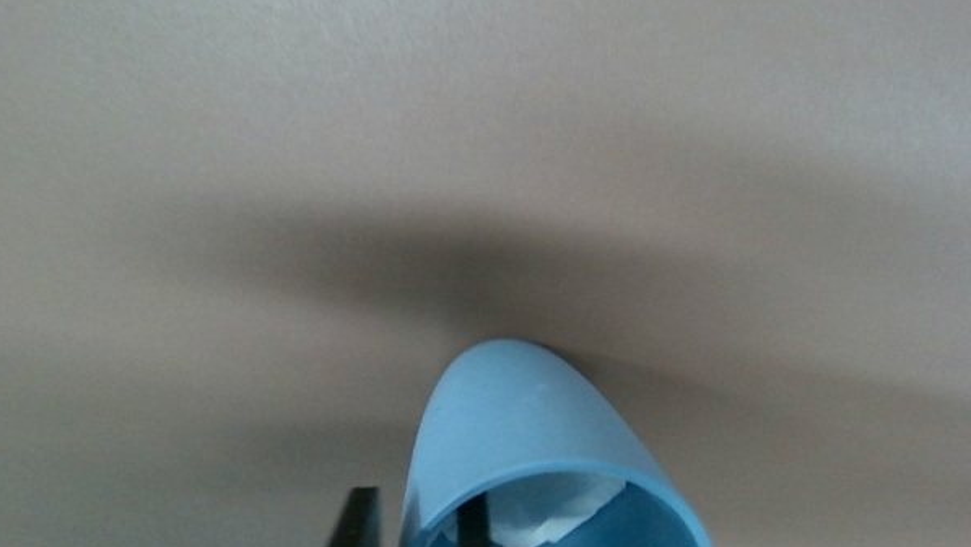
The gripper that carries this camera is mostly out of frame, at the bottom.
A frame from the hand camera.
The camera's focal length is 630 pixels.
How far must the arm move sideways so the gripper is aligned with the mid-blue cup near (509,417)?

right 25 mm

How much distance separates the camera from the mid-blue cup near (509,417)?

approx. 167 mm

